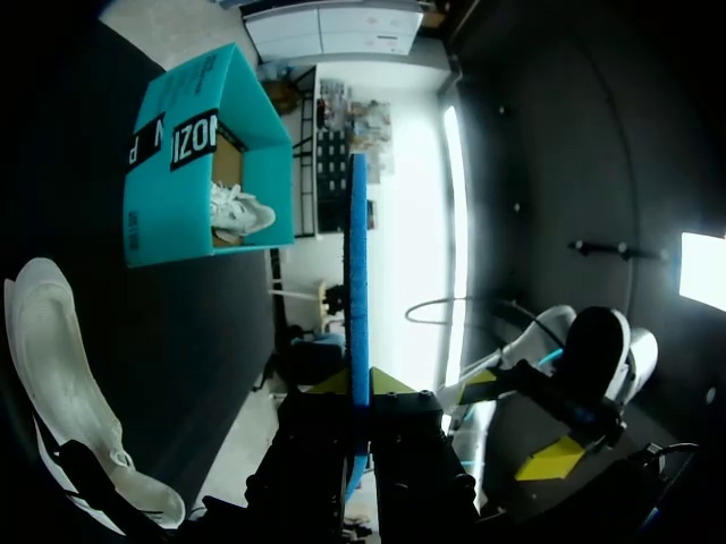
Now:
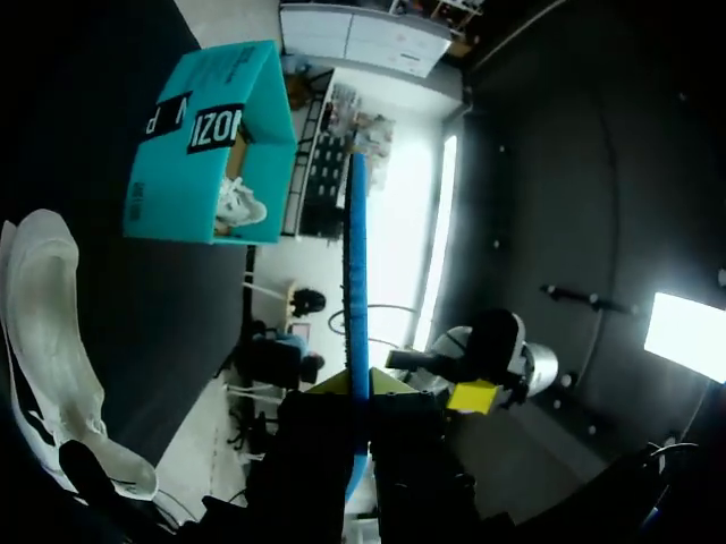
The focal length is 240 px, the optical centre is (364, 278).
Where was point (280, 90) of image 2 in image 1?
[258, 91]
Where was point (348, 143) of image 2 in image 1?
[349, 134]
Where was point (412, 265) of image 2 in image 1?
[437, 243]
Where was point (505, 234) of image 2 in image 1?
[522, 196]
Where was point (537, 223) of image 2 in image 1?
[552, 180]
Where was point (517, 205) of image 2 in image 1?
[529, 165]
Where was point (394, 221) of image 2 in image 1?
[410, 202]
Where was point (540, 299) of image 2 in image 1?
[570, 257]
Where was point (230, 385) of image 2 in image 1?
[276, 394]
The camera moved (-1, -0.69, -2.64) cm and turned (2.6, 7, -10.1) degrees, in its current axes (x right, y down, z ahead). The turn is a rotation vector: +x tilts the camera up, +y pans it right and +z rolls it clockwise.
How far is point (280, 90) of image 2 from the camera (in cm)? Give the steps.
In image 1: (258, 91)
Lens distortion: too large to triangulate
Depth by eye ≈ 29.9 cm
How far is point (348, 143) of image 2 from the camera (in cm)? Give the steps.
In image 1: (349, 134)
Lens distortion: too large to triangulate
Depth by eye ≈ 273.3 cm
